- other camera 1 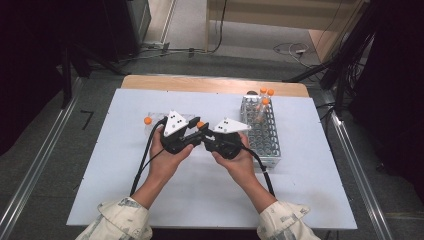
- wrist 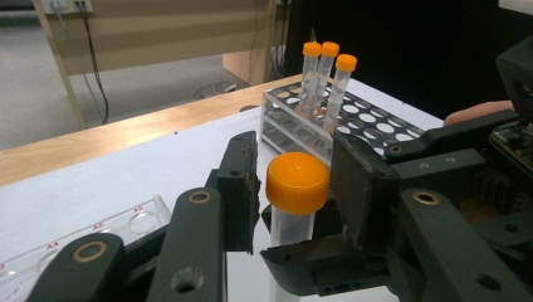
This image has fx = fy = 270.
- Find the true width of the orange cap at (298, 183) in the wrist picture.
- 2.1 cm.
